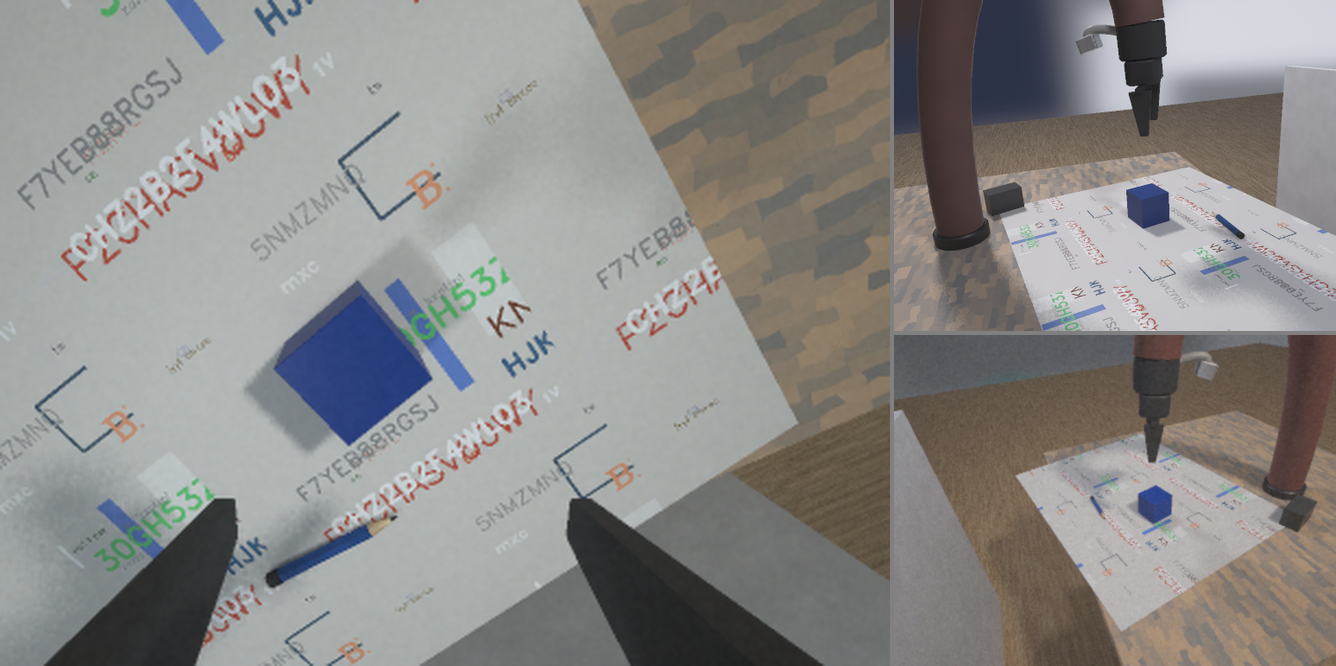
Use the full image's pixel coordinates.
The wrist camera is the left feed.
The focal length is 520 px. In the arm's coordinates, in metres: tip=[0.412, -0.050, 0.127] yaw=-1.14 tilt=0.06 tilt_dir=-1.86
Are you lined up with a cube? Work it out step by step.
Cube: pixel (352, 364)
Going straight down, the gripper lands at: (377, 388)
Gap right in the image ≈ -0.012 m
Gap up in the image ≈ 0.012 m
Image right, in the arm's axes = (cos(yaw), sin(yaw)) = (cos(-1.14), sin(-1.14)) = (0.418, -0.909)
Image up, in the arm's axes = (-sin(yaw), cos(yaw)) = (0.909, 0.418)
Move = gap right · image right + gap up · image up = -0.012 · (0.418, -0.909) + 0.012 · (0.909, 0.418) = (0.006, 0.016) m
Goal = tip + move = (0.412, -0.050) + (0.006, 0.016) = (0.418, -0.034) m
Length of the move = √(0.006² + 0.016²) = 0.017 m
Lined up (within 0.02 m)? 0.017 < 0.02, so yes
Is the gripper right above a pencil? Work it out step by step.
Pencil: pixel (325, 551)
Going straight down, the gripper lands at: (377, 388)
Gap right in the image ≈ -0.029 m
Gap up in the image ≈ -0.122 m
Image right, in the arm's axes = (cos(yaw), sin(yaw)) = (cos(-1.14), sin(-1.14)) = (0.418, -0.909)
Image up, in the arm's axes = (-sin(yaw), cos(yaw)) = (0.909, 0.418)
Move = gap right · image right + gap up · image up = -0.029 · (0.418, -0.909) + (-0.122) · (0.909, 0.418) = (-0.123, -0.025) m
Goal = tip + move = (0.412, -0.050) + (-0.123, -0.025) = (0.289, -0.075) m
Length of the move = √((-0.123)² + (-0.025)²) = 0.126 m
Lined up (within 0.02 m)? 0.126 ≥ 0.02, so no
